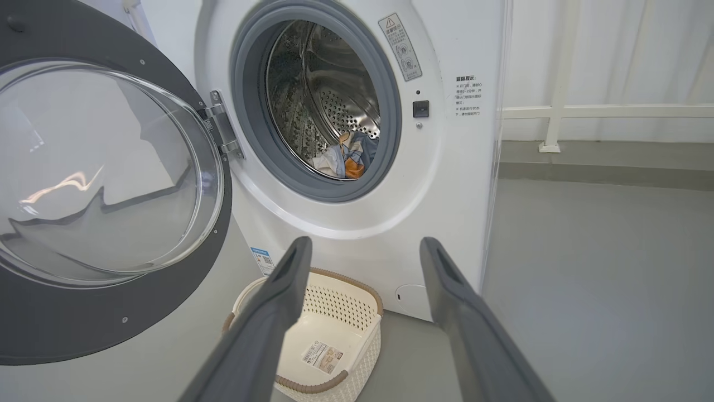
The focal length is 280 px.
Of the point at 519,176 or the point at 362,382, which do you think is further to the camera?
the point at 519,176

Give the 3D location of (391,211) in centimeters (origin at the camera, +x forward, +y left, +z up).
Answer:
(46.7, -6.0, -2.3)

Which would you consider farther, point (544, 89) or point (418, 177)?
point (544, 89)

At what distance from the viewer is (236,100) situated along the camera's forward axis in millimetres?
490

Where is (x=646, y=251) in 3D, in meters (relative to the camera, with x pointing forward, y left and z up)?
(0.644, -0.709, -0.131)

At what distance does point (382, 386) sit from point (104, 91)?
631 millimetres

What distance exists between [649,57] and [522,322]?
94.7 centimetres

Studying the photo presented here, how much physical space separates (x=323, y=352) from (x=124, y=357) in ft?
1.620

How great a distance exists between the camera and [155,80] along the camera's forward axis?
16.58 inches

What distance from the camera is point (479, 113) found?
1.040ft

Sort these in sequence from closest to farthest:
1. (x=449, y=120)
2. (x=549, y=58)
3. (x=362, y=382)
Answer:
1. (x=449, y=120)
2. (x=362, y=382)
3. (x=549, y=58)

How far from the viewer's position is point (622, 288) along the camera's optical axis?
0.568 m

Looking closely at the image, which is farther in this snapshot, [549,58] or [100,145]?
[549,58]

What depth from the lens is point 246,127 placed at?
514 millimetres

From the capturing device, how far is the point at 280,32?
0.443m

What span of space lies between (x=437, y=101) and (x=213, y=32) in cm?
37.1

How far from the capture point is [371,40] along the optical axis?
0.344 meters

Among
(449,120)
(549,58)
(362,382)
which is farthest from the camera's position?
(549,58)

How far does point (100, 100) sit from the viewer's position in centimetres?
36.7

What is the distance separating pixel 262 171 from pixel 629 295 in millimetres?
802

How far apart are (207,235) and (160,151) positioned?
0.536 ft

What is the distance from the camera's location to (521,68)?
96.1 centimetres

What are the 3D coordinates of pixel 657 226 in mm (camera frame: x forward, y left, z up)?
(709, -813, -79)
